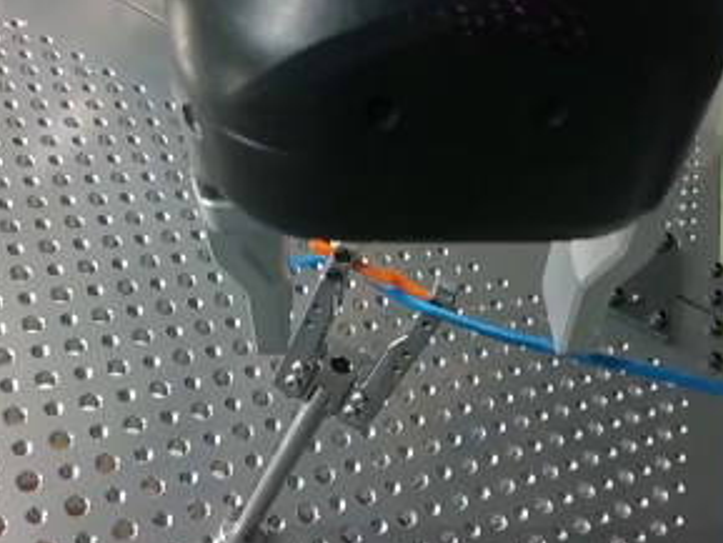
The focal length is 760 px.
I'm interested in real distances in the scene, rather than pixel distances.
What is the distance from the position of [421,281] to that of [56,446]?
20.7 cm

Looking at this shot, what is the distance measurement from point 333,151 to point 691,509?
14.57 inches

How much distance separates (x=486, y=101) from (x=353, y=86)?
13 mm

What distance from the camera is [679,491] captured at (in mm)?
389

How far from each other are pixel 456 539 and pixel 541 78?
0.286 meters

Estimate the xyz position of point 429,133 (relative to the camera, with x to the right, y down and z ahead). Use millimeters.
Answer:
(7, -14, 79)

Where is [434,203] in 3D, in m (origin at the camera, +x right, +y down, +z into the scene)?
(0.008, -0.008, 0.086)

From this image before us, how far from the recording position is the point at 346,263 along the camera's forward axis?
0.181 meters

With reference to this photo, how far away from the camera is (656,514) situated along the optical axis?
1.220ft

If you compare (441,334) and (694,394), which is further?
(694,394)

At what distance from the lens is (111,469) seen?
0.299 metres

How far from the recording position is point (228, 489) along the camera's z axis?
30.6cm

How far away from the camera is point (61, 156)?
0.392 meters

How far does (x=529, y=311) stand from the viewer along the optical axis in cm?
43.6

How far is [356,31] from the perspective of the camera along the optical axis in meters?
0.072

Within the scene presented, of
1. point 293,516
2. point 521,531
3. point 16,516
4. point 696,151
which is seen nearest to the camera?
point 16,516

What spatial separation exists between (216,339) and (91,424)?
69mm

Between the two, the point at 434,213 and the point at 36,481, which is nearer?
the point at 434,213

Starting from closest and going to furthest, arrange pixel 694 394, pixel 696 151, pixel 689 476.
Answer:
pixel 689 476 < pixel 694 394 < pixel 696 151

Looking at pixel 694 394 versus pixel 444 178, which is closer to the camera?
pixel 444 178

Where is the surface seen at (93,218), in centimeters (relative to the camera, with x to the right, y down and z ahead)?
(-13.0, -2.5, 37.3)

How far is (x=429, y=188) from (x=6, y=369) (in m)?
0.274

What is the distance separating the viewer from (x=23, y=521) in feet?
0.894
